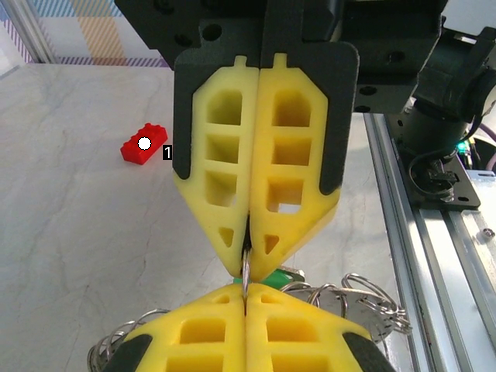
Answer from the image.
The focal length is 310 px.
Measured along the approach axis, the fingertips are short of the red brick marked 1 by 32.0 cm.
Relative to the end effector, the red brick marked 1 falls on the left.
